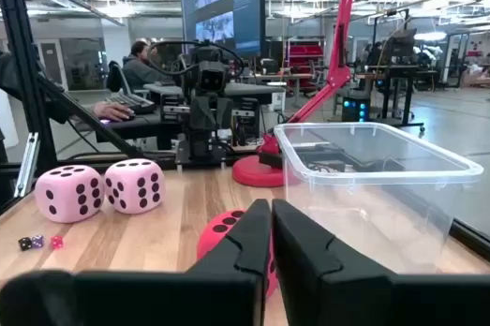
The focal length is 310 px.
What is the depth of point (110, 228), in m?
0.494
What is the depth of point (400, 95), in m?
4.746
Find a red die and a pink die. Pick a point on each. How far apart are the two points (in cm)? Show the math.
Red die: at (56, 240), depth ≈ 44.4 cm
Pink die: at (68, 188), depth ≈ 48.6 cm
Gap across the image ≈ 7.1 cm
Depth gap = 48.6 - 44.4 = 4.2 cm
Distance = √(gap across the image² + depth gap²) = √(7.1² + 4.2²) = 8.2 cm
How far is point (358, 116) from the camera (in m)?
4.621
